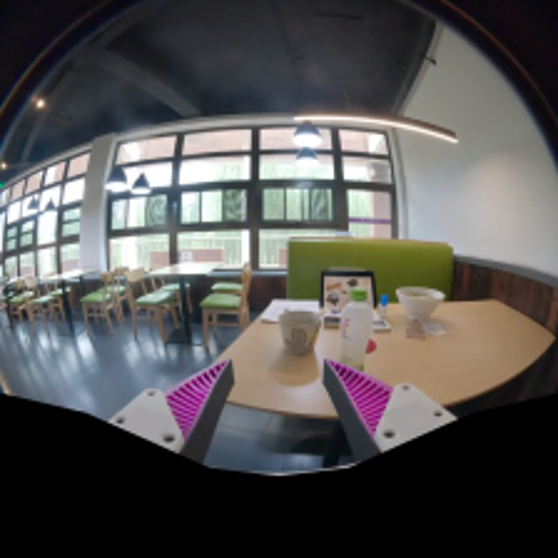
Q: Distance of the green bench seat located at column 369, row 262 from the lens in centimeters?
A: 136.9
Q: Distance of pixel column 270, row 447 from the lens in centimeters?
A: 92.7
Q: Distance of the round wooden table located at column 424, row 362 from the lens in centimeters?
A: 39.2
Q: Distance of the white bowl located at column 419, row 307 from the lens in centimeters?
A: 62.5
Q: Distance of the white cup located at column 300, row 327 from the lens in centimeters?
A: 47.5
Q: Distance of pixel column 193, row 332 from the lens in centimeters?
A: 262.5
